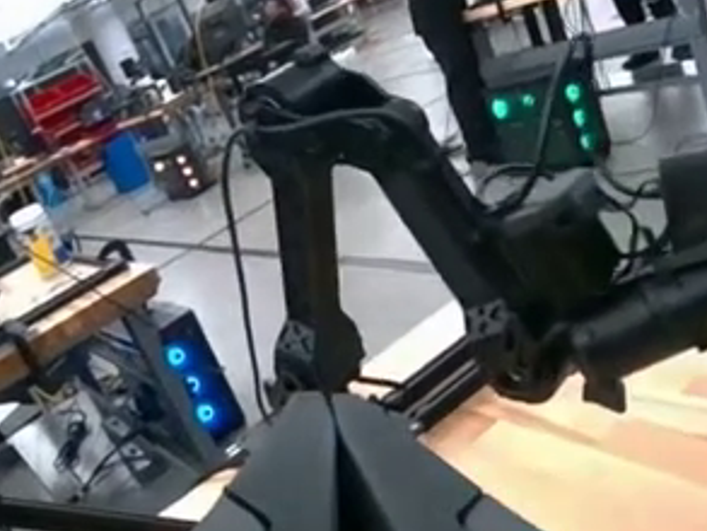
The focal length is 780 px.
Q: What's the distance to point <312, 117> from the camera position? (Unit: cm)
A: 55.2
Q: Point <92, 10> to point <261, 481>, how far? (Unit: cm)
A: 580.7
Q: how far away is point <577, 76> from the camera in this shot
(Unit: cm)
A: 373.8
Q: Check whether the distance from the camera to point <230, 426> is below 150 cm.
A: No
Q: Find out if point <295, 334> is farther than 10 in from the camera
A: Yes
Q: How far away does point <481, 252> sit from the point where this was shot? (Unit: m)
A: 0.546
